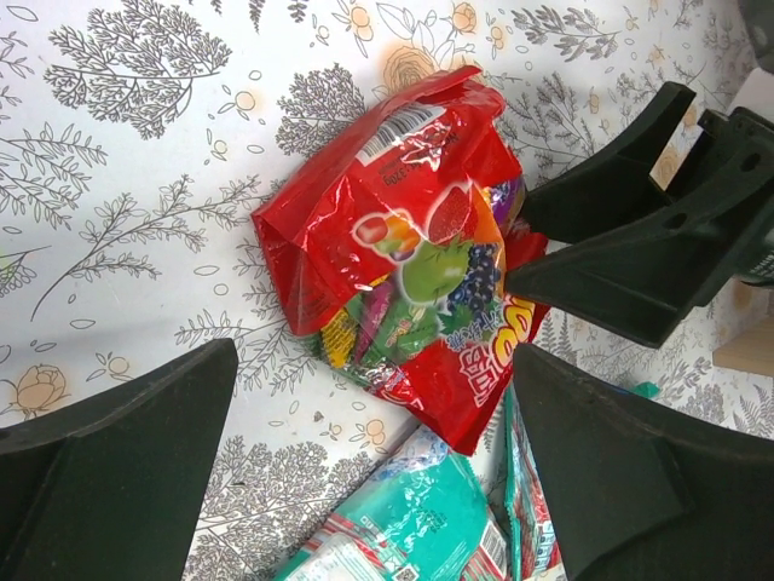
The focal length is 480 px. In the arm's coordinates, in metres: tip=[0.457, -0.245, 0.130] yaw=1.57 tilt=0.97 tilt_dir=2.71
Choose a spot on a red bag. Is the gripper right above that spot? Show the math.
Red bag: at (380, 236)
Going straight down, the gripper lands at: (266, 324)
Offset right in the picture ≈ 0.031 m
Offset up in the picture ≈ 0.041 m
Picture right, in the arm's axes = (cos(yaw), sin(yaw)) = (cos(1.57), sin(1.57)) = (0.001, 1.000)
Picture up, in the arm's axes = (-sin(yaw), cos(yaw)) = (-1.000, 0.001)
Move = offset right × picture right + offset up × picture up = 0.031 × (0.001, 1.000) + 0.041 × (-1.000, 0.001) = (-0.041, 0.031) m
Goal = tip + move = (0.457, -0.245) + (-0.041, 0.031) = (0.416, -0.214) m
Length of the move = √((-0.041)² + 0.031²) = 0.051 m
Lined up (within 0.02 m)? 0.051 ≥ 0.02, so no
